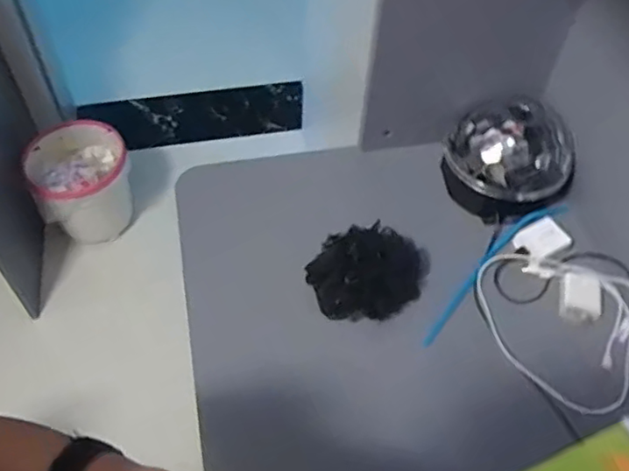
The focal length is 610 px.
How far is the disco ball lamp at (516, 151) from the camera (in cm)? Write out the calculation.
Edges: (441, 159), (575, 158)
Actual size ≈ 17.6 cm
Size in pixels = √((575 - 441)² + (159 - 158)²) = 134 px
Depth = focal length · actual size / size in pixels = 610 · 17.6 / 134 = 80.1 cm
